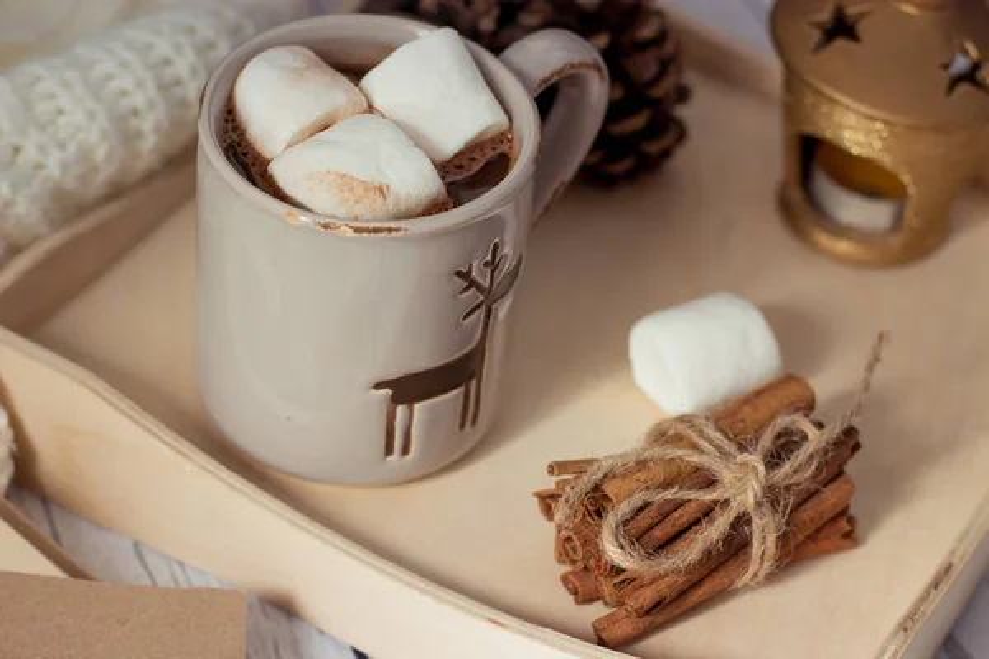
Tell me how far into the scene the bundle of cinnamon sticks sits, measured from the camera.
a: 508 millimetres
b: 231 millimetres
a
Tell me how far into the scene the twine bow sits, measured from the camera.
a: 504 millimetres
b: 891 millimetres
a
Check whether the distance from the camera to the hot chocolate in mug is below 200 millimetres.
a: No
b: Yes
a
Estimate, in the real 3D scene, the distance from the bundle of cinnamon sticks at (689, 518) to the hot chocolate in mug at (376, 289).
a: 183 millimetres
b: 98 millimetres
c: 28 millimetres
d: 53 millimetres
b
